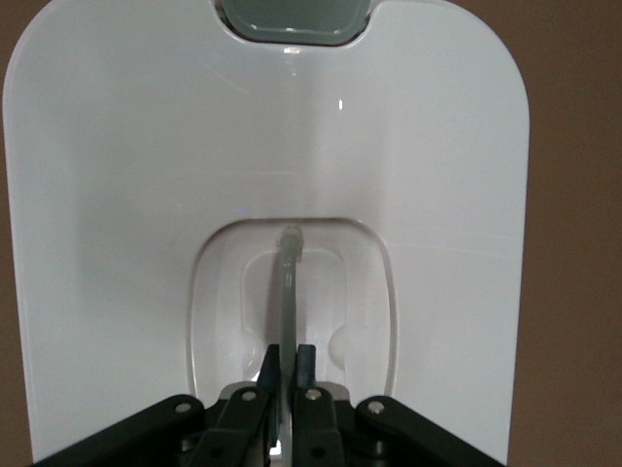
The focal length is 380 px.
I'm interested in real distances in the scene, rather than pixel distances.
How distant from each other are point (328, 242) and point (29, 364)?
157mm

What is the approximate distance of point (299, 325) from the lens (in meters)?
0.203

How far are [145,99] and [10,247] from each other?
4.26 inches

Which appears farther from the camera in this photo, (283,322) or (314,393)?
(283,322)

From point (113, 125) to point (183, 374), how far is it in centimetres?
12.9

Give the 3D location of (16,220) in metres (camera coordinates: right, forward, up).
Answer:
(-0.135, 0.169, 0.008)

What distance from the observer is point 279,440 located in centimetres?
14.0

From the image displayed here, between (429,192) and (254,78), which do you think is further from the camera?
(429,192)

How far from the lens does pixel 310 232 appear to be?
0.207 m

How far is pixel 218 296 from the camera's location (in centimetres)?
20.0

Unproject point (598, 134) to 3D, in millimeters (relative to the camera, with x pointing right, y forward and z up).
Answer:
(278, 365, 100)

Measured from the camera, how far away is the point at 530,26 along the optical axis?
34.4 centimetres

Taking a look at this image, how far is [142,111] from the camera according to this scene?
0.180 m

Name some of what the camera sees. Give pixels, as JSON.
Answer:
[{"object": "clear handle", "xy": [288, 282]}]

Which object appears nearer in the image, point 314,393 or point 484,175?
point 314,393

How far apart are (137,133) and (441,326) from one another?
0.190 metres

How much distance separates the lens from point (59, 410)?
182 mm

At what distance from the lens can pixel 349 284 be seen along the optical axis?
21.1 cm
